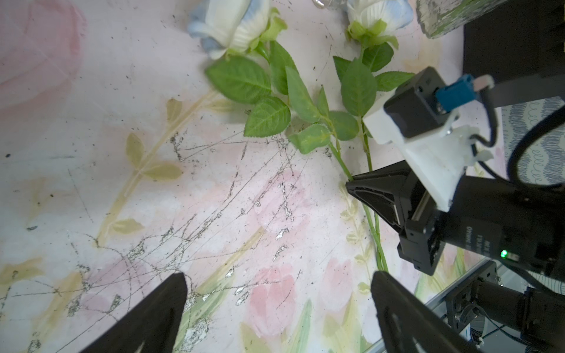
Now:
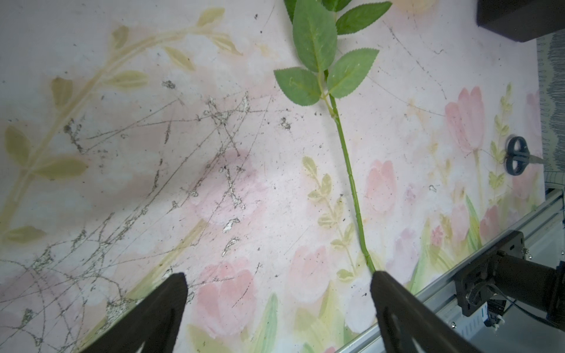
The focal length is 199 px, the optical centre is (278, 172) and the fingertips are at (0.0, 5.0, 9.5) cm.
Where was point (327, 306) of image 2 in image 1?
[349, 315]
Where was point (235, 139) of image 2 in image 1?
[291, 161]
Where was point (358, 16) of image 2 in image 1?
[389, 79]
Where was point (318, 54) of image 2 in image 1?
[359, 103]
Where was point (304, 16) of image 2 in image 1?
[353, 75]
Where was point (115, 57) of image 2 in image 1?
[214, 88]
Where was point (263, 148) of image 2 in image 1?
[311, 170]
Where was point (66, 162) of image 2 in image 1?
[167, 167]
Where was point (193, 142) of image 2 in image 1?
[261, 160]
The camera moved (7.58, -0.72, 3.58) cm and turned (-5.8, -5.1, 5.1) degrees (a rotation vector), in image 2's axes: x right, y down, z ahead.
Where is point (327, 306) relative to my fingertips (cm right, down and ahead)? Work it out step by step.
In image 1: (349, 315)
Lens distortion: small
With the camera's turn undone = (349, 315) rotated by (5.8, 5.1, -5.1) degrees = (376, 284)
Shift in x = 376 − 327 = 49 px
Pixels from centre = 376 − 278 = 98 px
Depth = (focal length × move right − pixels from centre × move ahead) / shift = (199 × 7.58 − 98 × 3.58) / 49 = (1508.42 − 350.84) / 49 = 1157.58 / 49 = 23.6 cm
Right of the camera ≈ 5.9 cm
Down from the camera ≈ 15.0 cm
Offset = (right, down, depth) − fingertips = (5.9, 15.0, 23.6) − (0.0, 5.0, 9.5) = (5.9, 10.0, 14.1) cm
Would the fingertips close on that exact spot? no
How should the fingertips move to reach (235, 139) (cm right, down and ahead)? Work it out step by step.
In image 1: (291, 161)
Lens distortion: small
With the camera's turn undone = (291, 161) rotated by (5.8, 5.1, -5.1) degrees = (307, 138)
Shift in x = 307 − 235 = 72 px
Pixels from centre = 307 − 278 = 29 px
Depth = (focal length × move right − pixels from centre × move ahead) / shift = (199 × 7.58 − 29 × 3.58) / 72 = (1508.42 − 103.82) / 72 = 1404.6 / 72 = 19.5 cm
Right of the camera ≈ -4.3 cm
Down from the camera ≈ -3.0 cm
Offset = (right, down, depth) − fingertips = (-4.3, -3.0, 19.5) − (0.0, 5.0, 9.5) = (-4.3, -8.0, 10.0) cm
Would the fingertips close on that exact spot? no
